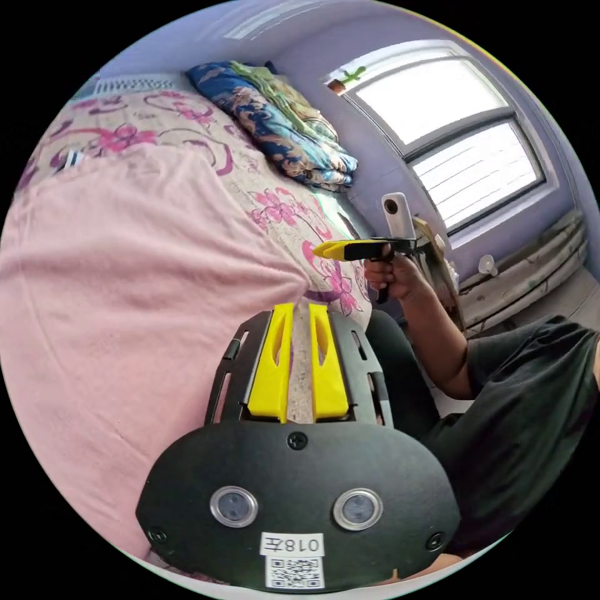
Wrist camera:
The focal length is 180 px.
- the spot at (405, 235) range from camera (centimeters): 25.8
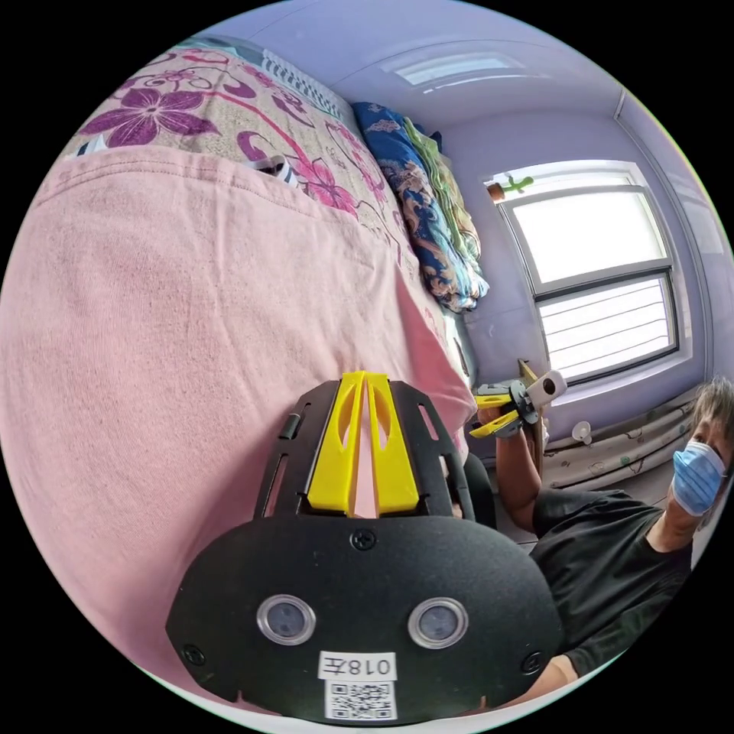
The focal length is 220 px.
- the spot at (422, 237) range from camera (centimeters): 60.3
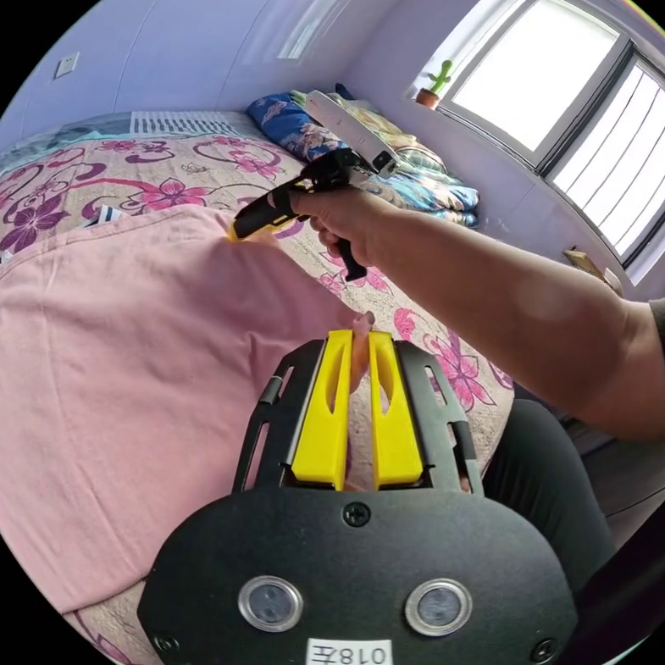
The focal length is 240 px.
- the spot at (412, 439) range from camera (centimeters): 6.7
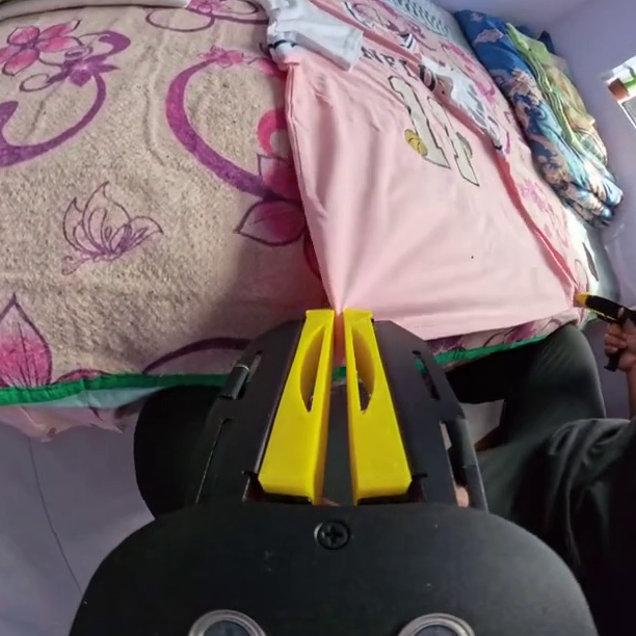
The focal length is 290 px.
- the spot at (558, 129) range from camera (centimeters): 72.0
